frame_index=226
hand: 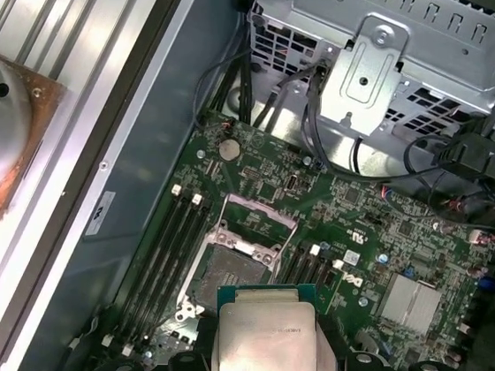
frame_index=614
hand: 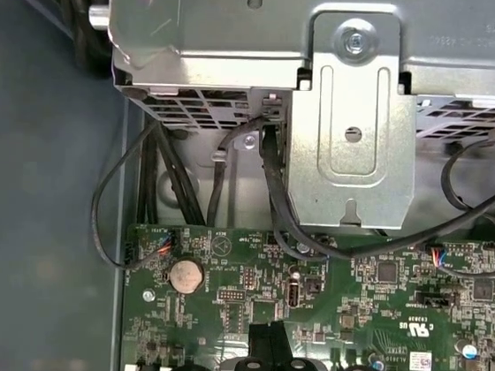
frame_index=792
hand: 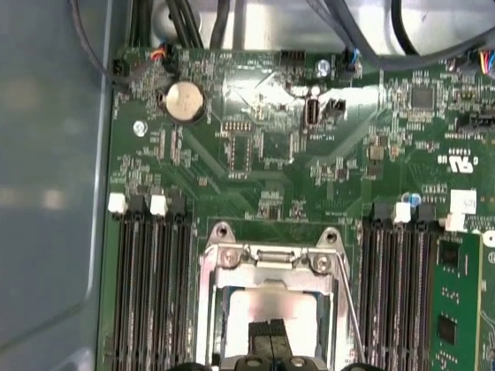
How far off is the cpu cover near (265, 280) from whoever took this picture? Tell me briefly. It's 6.8 inches away.
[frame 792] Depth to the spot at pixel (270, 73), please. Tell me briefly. I'd estimate 7.3 inches.
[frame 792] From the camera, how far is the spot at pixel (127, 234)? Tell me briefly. 7.1 inches.
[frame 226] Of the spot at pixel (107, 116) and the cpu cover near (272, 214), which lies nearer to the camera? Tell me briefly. It looks like the spot at pixel (107, 116) is nearer.
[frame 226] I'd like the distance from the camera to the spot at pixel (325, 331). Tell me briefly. It's 5.3 inches away.
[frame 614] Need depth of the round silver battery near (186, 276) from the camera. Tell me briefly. It's roughly 8.3 inches from the lens.
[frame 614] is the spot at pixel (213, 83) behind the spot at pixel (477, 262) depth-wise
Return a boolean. False
